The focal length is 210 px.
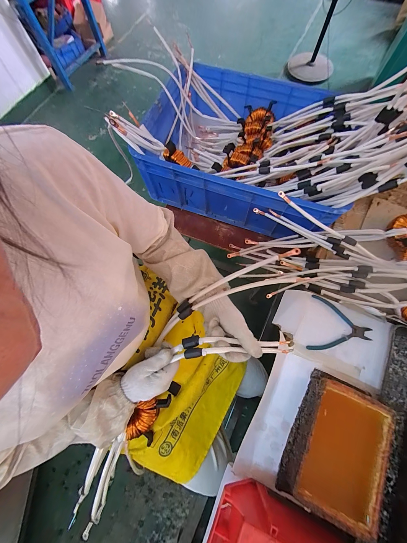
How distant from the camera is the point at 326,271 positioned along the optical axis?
0.529 meters

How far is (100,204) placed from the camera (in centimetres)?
22.9

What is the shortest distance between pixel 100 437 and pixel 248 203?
601 millimetres

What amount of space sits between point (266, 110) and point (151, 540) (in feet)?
6.016

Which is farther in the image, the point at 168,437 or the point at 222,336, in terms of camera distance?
the point at 168,437

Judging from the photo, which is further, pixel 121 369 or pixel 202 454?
pixel 202 454

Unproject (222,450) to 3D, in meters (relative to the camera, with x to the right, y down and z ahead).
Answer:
(0.048, 0.441, 0.526)

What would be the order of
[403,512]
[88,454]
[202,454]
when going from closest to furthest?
[403,512], [202,454], [88,454]

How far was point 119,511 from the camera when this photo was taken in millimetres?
1007

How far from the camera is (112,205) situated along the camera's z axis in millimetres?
247

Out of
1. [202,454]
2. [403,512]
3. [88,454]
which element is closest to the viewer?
[403,512]

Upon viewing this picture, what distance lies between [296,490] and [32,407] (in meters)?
0.417

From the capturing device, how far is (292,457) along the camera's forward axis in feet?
1.318

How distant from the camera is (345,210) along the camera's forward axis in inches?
20.11

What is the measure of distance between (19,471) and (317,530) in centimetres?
49.0

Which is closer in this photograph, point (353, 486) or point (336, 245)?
point (353, 486)

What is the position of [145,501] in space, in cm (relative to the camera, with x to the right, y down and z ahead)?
(-27.8, 109.3, 101.8)

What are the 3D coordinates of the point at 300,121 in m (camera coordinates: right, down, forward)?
(0.304, -0.467, 0.667)

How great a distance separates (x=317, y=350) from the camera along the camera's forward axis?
1.580ft

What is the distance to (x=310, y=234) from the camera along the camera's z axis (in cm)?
55.7

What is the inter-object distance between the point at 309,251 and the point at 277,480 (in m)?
0.519

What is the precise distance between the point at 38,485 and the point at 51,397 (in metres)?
1.392

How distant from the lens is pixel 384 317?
48.9cm
